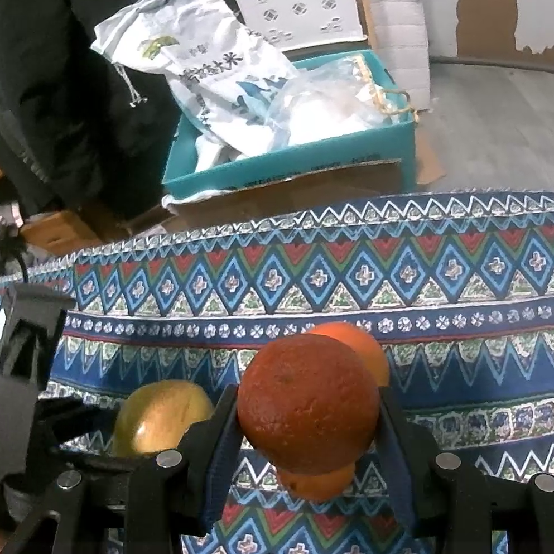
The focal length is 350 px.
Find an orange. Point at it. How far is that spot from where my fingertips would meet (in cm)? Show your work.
Where the fingertips would meet: at (310, 404), depth ≈ 12.9 cm
Orange: at (308, 397), depth ≈ 9.1 cm
Forward = object depth - fingertip depth = 9.1 - 12.9 = -3.8 cm
Right of the fingertips ≈ -0.1 cm
Down from the fingertips ≈ -1.3 cm
Straight-line distance = sqrt(forward^2 + right^2 + down^2) = sqrt((-3.8)^2 + (-0.1)^2 + (-1.3)^2) = 4.0 cm
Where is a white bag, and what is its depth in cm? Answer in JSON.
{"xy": [224, 72], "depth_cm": 42.2}
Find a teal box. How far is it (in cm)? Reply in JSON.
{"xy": [394, 140], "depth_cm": 39.1}
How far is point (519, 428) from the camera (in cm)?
19.0
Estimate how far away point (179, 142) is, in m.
0.48
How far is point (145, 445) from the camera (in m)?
0.19
